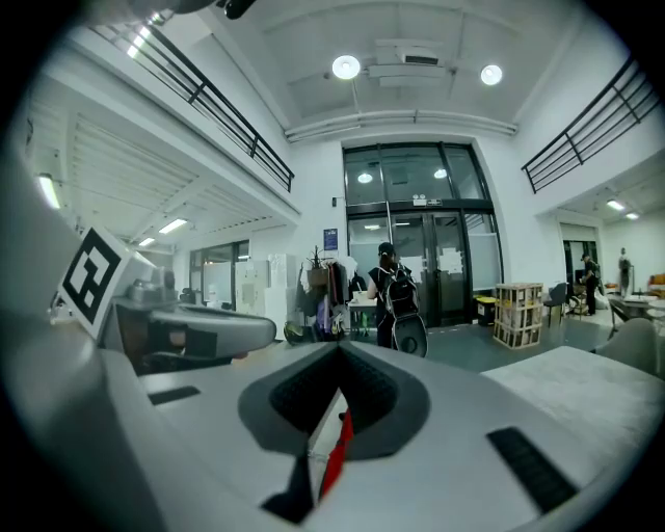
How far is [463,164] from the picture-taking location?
9.630ft

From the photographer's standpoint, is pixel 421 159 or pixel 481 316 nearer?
pixel 481 316

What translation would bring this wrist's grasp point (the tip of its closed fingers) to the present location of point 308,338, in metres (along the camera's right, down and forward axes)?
(-0.542, 1.254, 2.549)

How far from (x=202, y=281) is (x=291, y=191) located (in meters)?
4.088

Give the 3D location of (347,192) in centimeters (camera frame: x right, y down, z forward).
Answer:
(20.9, -169.9, 345.3)

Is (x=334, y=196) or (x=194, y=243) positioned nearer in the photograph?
(x=334, y=196)

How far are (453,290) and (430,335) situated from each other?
41.71 inches

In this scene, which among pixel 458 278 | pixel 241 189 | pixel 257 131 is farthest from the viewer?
pixel 458 278

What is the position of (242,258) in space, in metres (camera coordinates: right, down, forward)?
(-2.603, -0.205, 3.875)

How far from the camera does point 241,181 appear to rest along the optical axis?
1717 millimetres

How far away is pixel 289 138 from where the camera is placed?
10.492ft

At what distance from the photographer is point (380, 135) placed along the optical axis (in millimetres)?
3057

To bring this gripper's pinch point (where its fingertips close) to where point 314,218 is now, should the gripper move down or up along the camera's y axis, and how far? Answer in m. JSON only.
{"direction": "up", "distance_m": 1.042}

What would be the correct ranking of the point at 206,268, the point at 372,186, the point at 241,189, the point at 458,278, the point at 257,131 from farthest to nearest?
the point at 206,268
the point at 372,186
the point at 458,278
the point at 257,131
the point at 241,189

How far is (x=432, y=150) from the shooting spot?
312.1cm

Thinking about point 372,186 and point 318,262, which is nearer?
point 318,262

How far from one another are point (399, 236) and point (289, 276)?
2366 millimetres

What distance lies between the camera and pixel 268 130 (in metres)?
2.535

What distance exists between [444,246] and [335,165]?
2.969m

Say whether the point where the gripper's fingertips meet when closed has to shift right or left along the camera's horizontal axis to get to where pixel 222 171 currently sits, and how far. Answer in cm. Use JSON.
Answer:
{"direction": "left", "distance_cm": 133.6}

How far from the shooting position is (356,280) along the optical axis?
274.8 centimetres

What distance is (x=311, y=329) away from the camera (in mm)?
2773

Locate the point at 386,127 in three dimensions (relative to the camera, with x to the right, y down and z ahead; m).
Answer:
(1.148, -3.360, 2.991)

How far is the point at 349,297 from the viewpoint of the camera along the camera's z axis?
8.900ft

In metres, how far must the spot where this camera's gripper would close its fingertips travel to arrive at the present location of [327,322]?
2.510

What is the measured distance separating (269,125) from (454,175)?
14.420 feet

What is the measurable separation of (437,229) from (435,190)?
3.170 ft
